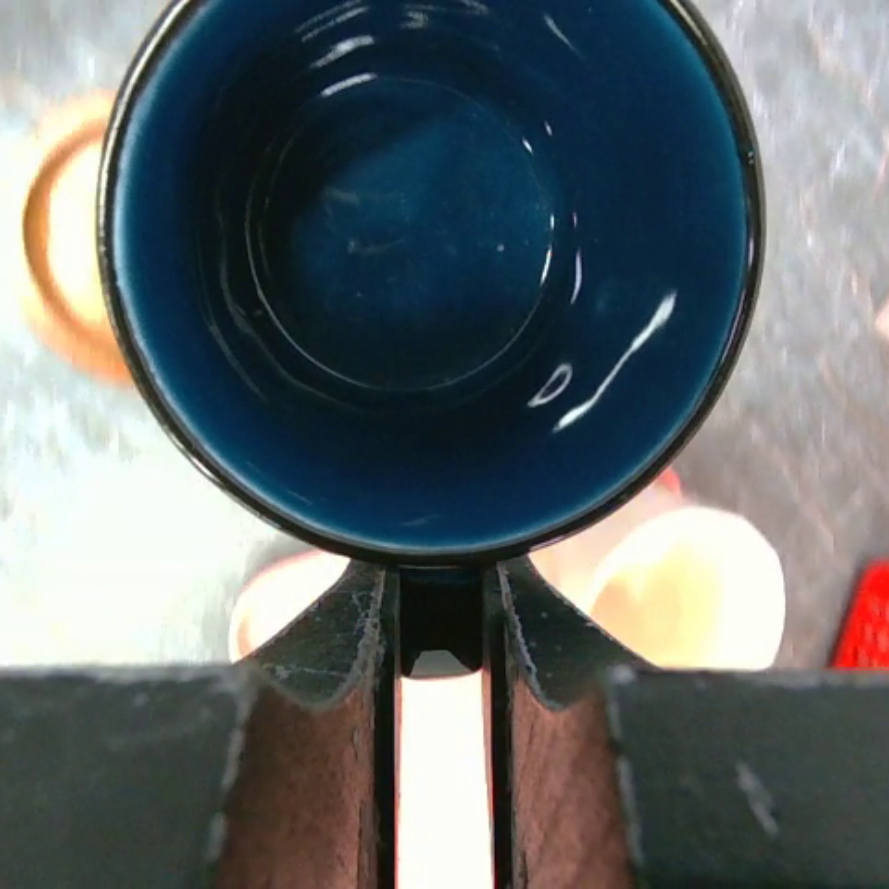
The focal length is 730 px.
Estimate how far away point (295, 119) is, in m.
0.142
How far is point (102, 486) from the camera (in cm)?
29.7
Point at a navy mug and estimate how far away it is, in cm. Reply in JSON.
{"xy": [430, 249], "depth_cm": 16.2}
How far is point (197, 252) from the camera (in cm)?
12.1
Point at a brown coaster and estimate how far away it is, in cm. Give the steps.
Location: (63, 291)
Opposite edges: (62, 108), (78, 365)
Size in the image = sqrt((78 - 62)**2 + (365 - 108)**2) = 257 px
True size ~ 9.4 cm
Depth = focal length * true size / size in the image = 730 * 9.4 / 257 = 26.7 cm
